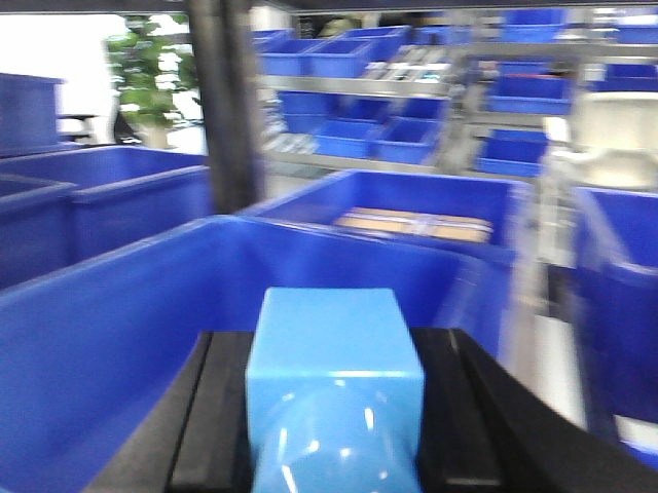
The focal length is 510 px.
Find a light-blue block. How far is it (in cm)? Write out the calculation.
Location: (335, 343)
Endpoints: (247, 390), (424, 390)
Span in pixels = 424 − 247 = 177 px
Actual span ≈ 3.1 cm
Depth = focal length × actual span ÷ span in pixels = 510 × 3.1 ÷ 177 = 8.9 cm
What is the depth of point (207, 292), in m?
0.579
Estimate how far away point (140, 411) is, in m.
0.493
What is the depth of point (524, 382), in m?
0.553
